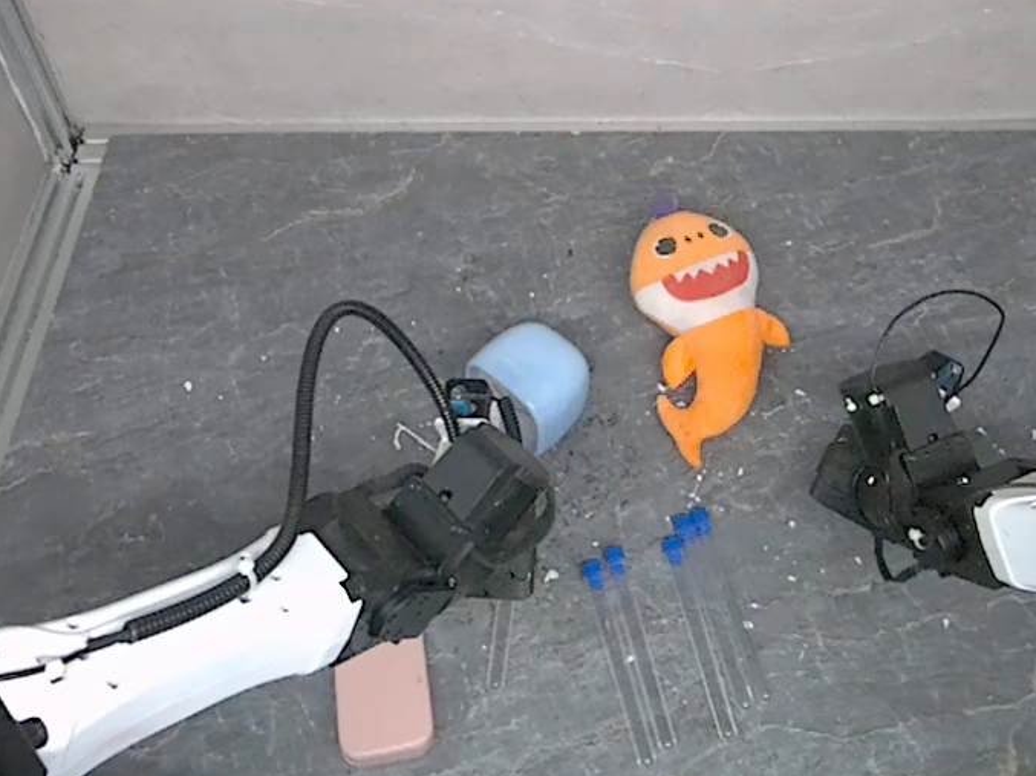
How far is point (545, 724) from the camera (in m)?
0.843
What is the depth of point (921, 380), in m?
0.754
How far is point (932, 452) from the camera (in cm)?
74.8
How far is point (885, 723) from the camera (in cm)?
84.4
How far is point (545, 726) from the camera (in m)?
0.841
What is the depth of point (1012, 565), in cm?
65.4
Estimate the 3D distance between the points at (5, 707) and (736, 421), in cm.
66.6
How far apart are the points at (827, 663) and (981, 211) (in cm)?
52.0
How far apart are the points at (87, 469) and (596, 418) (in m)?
0.452
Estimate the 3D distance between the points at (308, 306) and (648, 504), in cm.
38.0
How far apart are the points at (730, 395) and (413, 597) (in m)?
0.452
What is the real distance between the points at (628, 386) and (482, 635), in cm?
26.5
